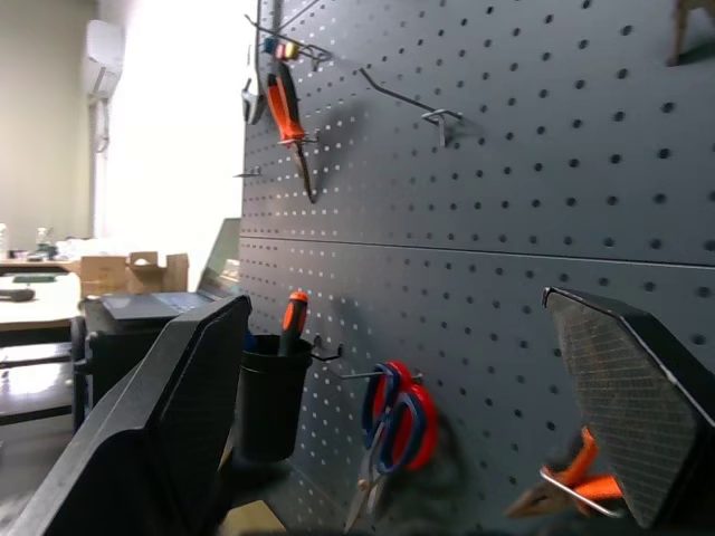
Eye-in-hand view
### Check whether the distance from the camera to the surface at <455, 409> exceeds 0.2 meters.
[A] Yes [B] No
[A]

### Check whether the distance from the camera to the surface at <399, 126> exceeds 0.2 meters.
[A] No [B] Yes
[B]

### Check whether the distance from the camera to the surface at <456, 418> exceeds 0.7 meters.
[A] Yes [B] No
[B]

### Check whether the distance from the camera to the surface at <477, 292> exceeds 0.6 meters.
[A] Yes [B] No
[B]

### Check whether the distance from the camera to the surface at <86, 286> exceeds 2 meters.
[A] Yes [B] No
[B]

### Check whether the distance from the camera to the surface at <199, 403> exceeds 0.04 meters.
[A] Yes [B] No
[A]

